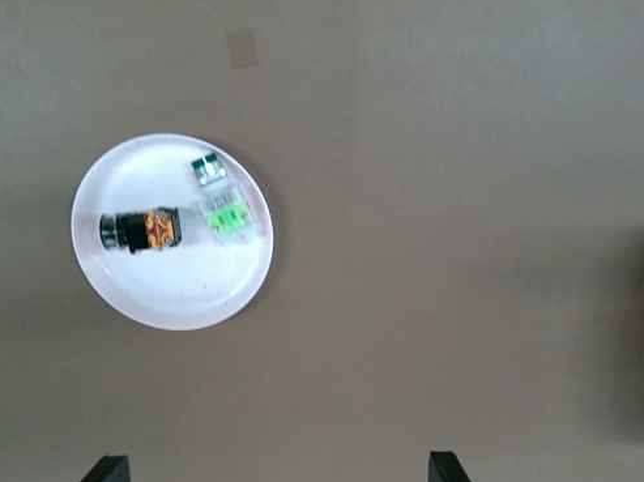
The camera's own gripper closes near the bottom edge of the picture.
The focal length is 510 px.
For alignment with the white plate at pixel (196,284), the direction of travel is left.
